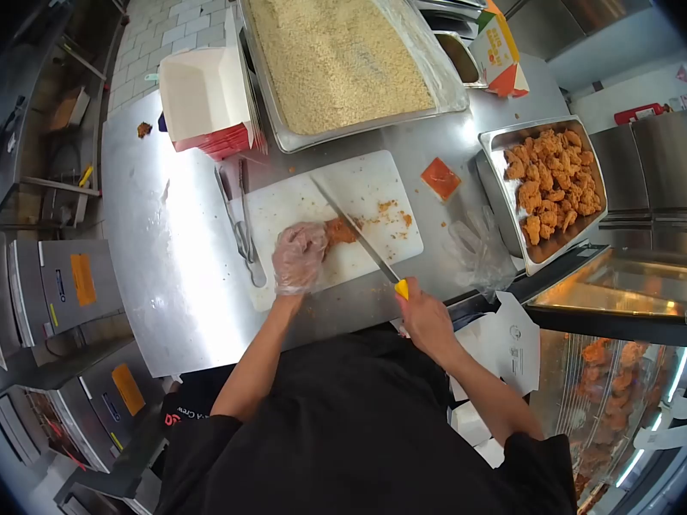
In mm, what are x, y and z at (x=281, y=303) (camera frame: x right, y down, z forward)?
(-106, 78, 440)

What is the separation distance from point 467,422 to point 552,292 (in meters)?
0.395

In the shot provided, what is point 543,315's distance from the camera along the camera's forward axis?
0.382 m

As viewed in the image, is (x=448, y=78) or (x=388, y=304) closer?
(x=448, y=78)

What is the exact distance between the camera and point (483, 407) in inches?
12.57

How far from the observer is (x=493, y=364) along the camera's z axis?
1.737 feet

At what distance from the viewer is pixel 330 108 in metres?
0.424

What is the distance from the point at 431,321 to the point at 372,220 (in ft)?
0.761

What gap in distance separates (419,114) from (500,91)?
33.7 cm

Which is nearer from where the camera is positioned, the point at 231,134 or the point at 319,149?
the point at 231,134

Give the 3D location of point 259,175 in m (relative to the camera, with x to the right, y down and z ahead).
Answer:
(-0.169, -0.168, 0.501)

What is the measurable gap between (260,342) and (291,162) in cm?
34.9

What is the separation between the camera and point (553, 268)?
56.0 cm

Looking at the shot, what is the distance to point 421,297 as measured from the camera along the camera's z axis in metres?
0.408

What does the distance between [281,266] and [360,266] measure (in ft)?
0.548

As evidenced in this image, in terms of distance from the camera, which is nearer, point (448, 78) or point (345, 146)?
point (448, 78)

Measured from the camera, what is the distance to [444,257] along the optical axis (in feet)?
1.807

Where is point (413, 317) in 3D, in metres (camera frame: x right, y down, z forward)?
(0.111, 0.094, 0.400)

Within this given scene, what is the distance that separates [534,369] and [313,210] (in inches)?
22.15

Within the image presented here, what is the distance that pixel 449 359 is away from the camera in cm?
35.5

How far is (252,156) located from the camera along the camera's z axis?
48.5cm
